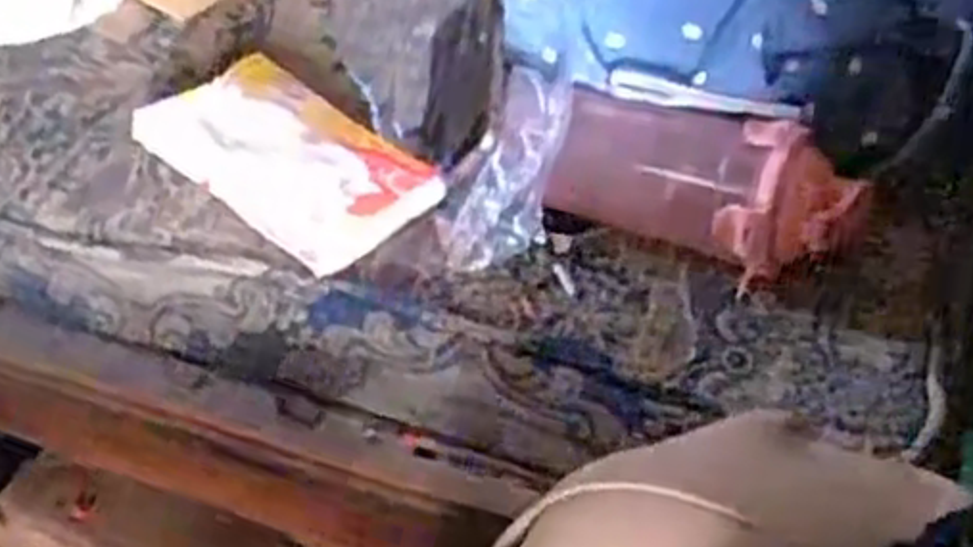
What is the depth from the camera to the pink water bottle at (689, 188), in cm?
71.3
